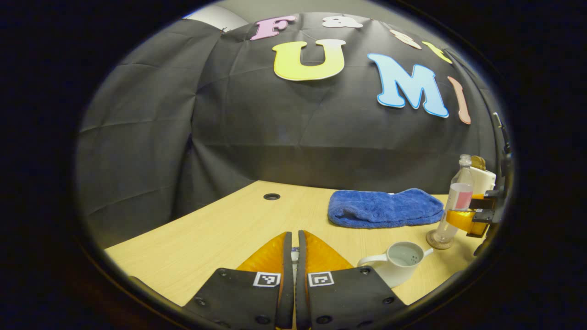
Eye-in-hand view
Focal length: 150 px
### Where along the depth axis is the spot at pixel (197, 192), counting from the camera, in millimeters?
727 mm, roughly.

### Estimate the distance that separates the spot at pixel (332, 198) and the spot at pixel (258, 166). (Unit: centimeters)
Approximately 37.1 cm.

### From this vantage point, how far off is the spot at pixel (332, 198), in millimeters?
About 450 mm.

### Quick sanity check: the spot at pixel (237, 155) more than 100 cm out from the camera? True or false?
False

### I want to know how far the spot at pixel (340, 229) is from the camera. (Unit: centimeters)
The camera is 30.5 cm from the spot at pixel (340, 229).

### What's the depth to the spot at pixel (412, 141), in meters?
0.435 m, roughly.

